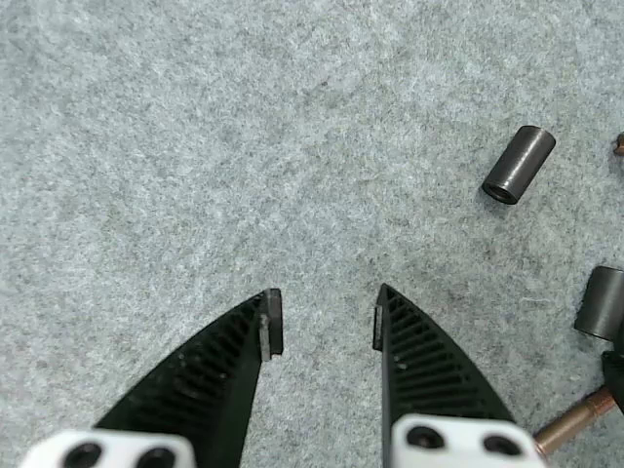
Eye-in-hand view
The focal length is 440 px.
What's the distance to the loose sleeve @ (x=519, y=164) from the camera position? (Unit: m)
Depth: 0.184 meters.
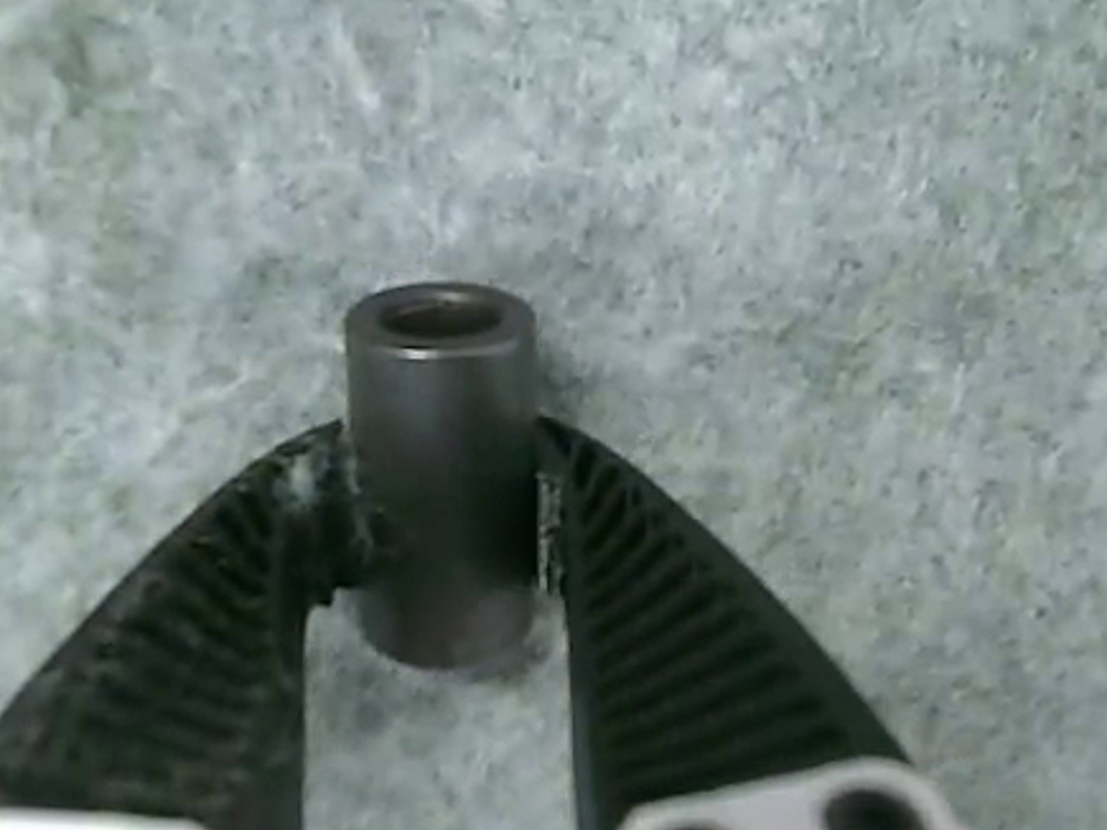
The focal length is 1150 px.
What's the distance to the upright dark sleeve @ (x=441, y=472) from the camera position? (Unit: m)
Depth: 0.109 meters.
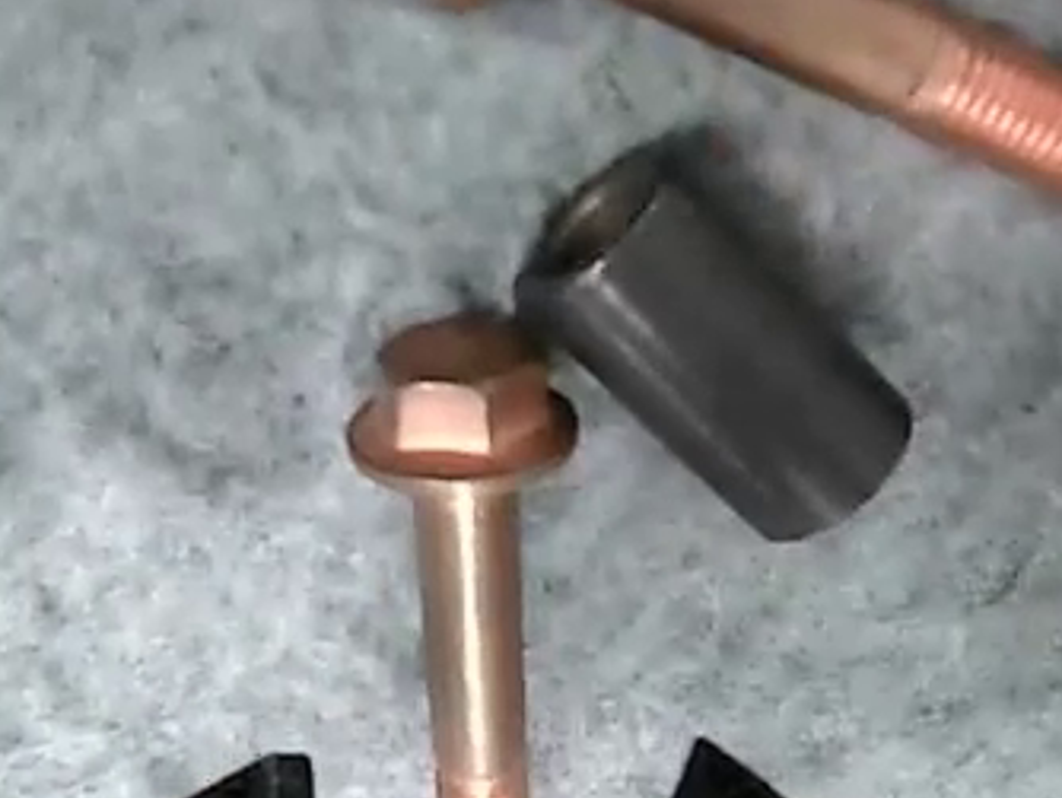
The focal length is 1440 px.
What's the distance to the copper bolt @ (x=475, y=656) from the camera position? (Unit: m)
Depth: 0.135 meters.
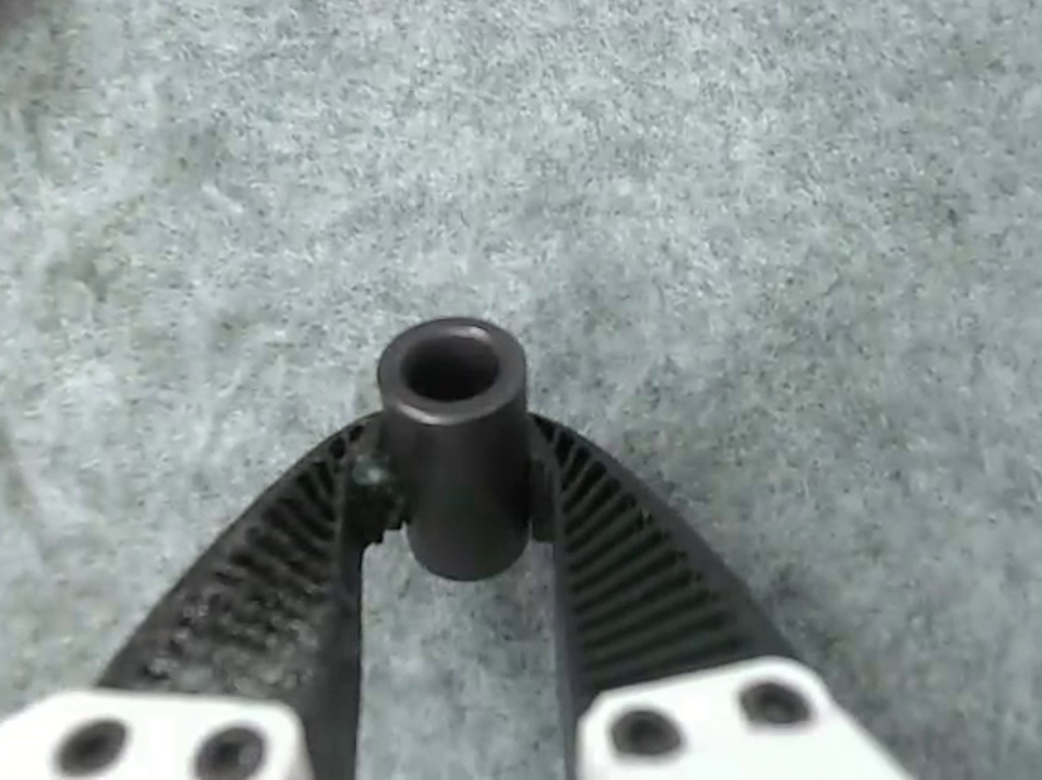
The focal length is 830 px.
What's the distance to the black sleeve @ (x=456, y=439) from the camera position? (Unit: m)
Depth: 0.104 meters.
